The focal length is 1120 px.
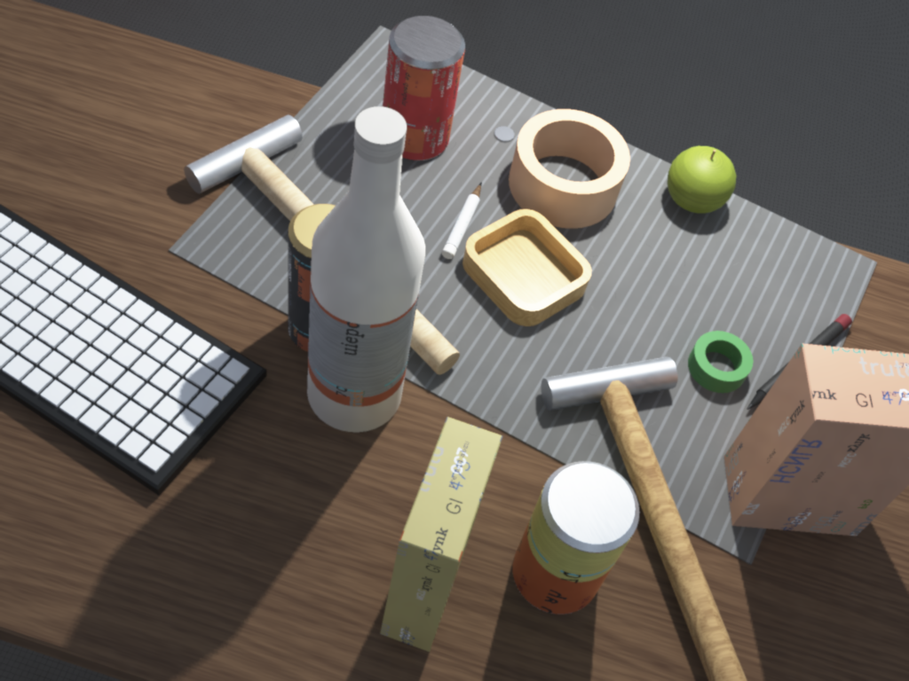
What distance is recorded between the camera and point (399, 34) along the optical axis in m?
0.963

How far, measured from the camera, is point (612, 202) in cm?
102.8

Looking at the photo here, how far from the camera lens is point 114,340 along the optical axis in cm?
88.2

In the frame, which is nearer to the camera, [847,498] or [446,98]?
[847,498]

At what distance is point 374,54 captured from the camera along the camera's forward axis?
1.121 meters

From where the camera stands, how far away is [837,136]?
2.381 m

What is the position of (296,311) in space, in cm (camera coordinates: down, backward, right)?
(-2.3, -87.5, -12.4)

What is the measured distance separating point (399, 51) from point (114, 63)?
11.98 inches

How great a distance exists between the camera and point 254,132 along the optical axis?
1010 millimetres

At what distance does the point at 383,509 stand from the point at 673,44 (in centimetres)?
188.9

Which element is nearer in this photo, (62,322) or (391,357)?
(391,357)

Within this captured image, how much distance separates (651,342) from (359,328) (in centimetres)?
31.1

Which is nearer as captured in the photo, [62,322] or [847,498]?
[847,498]

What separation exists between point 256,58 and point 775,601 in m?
1.768

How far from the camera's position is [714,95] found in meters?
2.406

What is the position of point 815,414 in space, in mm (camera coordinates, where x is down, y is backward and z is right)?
(49, -741, 239)

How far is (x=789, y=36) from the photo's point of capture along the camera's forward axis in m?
2.547
